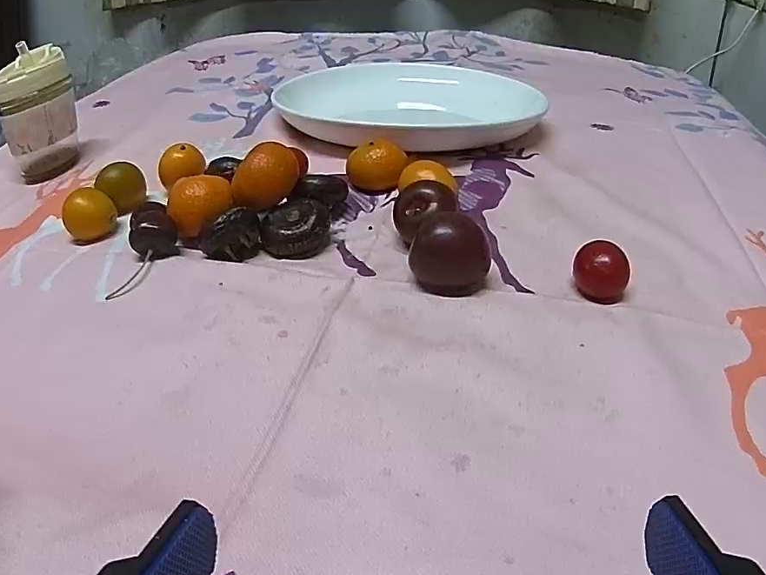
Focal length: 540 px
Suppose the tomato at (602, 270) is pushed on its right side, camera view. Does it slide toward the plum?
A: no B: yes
B
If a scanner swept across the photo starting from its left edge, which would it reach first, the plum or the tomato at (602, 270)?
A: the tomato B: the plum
B
